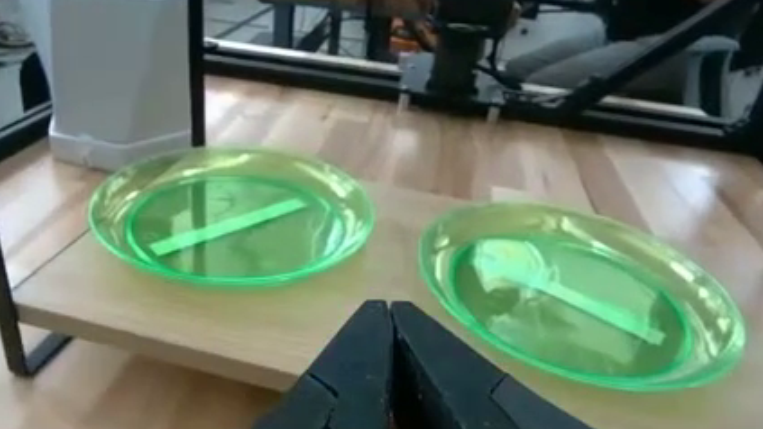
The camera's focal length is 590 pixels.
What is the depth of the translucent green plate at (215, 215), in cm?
33.5
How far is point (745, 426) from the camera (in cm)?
25.7
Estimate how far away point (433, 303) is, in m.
0.298
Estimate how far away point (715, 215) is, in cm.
54.2
